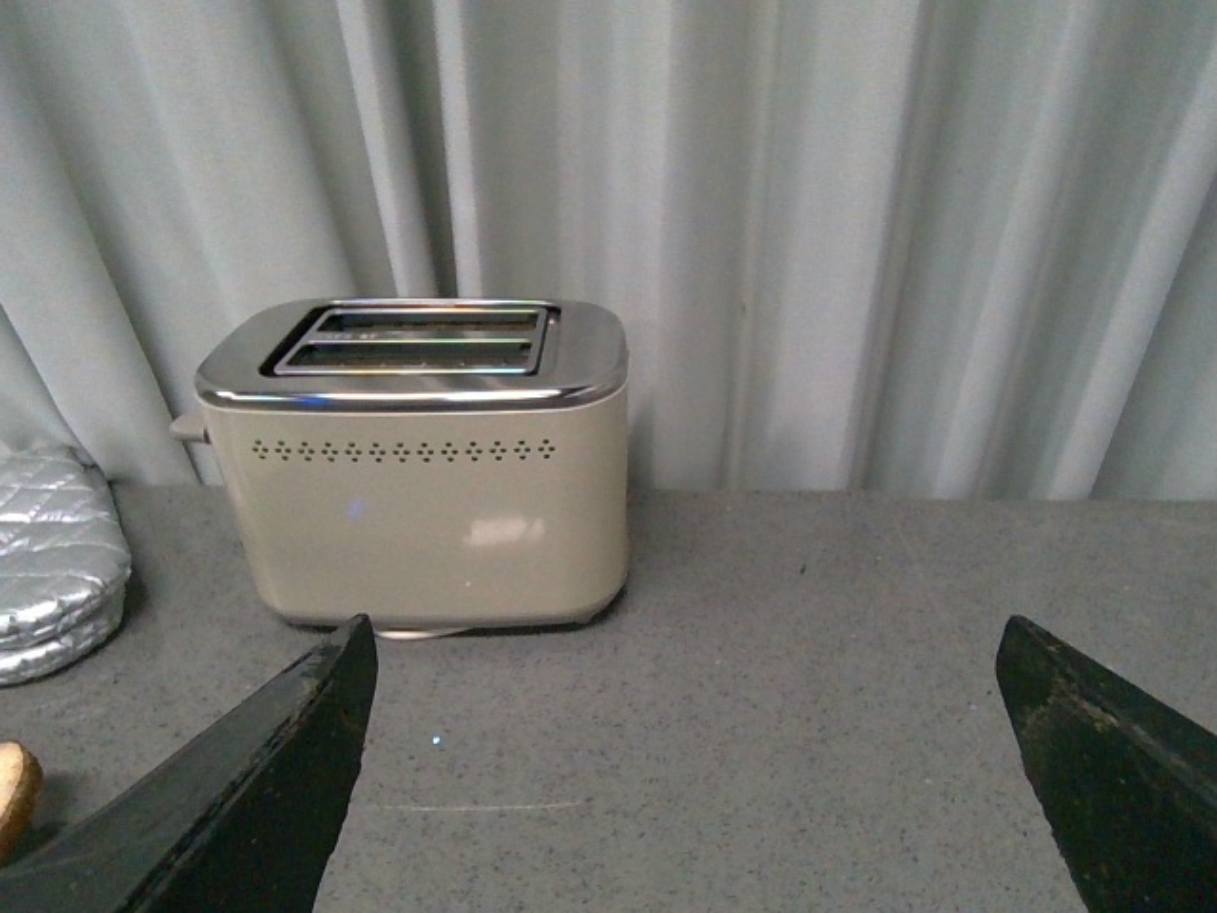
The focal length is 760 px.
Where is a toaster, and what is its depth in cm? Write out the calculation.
Pixel: (421, 455)
Opposite edges: (219, 467), (626, 467)
Apparent span = 626 - 219 = 407 px
True span ~ 23.9 cm
Depth = focal length * true span / apparent span = 760 * 23.9 / 407 = 44.6 cm
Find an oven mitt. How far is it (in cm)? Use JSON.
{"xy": [65, 556], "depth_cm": 51.3}
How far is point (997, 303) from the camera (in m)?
0.57
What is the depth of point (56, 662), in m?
0.48
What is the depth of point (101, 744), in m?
0.43
